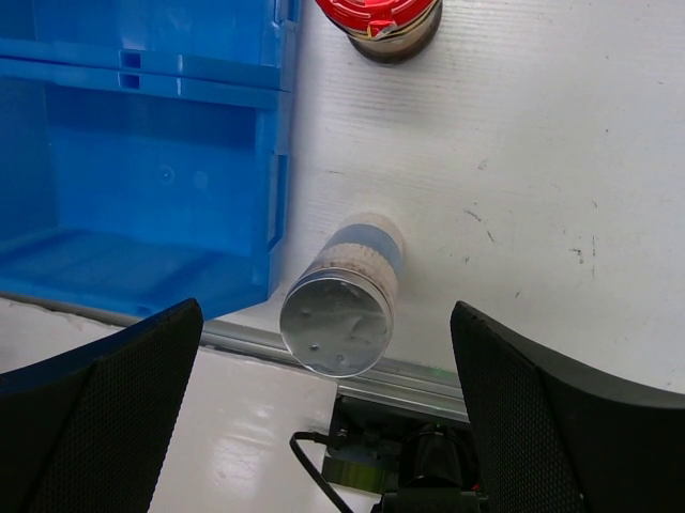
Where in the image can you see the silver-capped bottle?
(334, 324)

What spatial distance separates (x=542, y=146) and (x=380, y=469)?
32.3 centimetres

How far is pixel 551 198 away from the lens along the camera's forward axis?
0.315 m

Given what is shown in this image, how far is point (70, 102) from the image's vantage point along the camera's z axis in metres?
0.351

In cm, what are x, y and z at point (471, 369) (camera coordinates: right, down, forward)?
(3.8, 3.2, 12.4)

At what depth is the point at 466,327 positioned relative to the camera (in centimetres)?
13.0

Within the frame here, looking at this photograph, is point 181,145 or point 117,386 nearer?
point 117,386

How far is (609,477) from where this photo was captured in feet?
0.204

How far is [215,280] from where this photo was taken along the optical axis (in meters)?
0.320

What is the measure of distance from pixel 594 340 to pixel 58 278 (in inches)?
16.52

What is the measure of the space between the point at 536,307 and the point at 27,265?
0.399m

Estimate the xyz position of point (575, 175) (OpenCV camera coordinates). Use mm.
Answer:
(172, -64, 307)

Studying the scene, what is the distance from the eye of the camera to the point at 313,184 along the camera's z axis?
0.342 meters

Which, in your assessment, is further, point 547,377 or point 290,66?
point 290,66

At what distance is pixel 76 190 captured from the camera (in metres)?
0.376

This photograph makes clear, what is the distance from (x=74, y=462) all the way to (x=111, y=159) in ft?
1.129

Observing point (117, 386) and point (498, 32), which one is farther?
point (498, 32)

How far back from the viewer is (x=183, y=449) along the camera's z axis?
455mm
